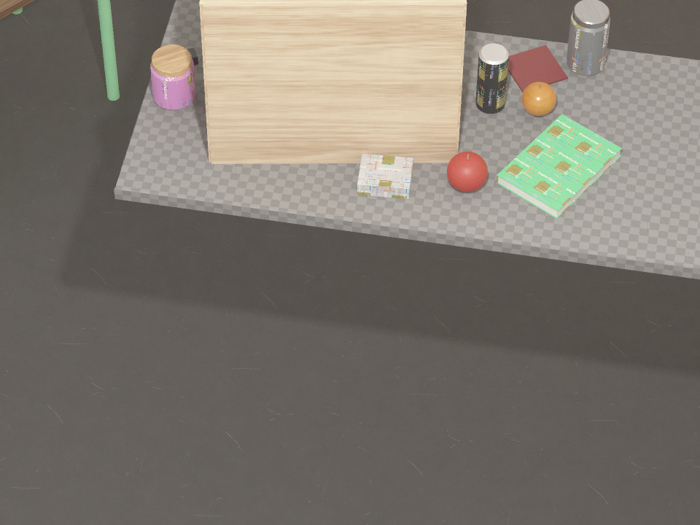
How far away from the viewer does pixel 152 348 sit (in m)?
5.02

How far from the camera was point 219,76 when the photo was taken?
4.02m

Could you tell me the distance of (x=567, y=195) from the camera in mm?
4117

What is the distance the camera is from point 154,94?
4262 mm

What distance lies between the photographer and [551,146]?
13.753ft

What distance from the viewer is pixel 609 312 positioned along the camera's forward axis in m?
5.08

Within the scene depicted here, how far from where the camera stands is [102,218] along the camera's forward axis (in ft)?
17.23

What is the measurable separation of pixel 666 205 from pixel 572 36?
1.231 ft

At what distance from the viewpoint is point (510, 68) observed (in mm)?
4341

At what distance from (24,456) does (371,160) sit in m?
1.13

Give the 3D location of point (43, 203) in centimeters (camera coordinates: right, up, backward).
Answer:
(-68.3, 13.2, -527.9)

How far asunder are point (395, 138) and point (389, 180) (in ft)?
0.25

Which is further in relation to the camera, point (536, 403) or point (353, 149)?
point (536, 403)

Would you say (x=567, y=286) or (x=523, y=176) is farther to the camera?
(x=567, y=286)

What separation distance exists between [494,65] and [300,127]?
36.3cm

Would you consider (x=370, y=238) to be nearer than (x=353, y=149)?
No

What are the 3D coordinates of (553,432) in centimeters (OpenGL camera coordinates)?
(41.9, -34.9, -488.0)
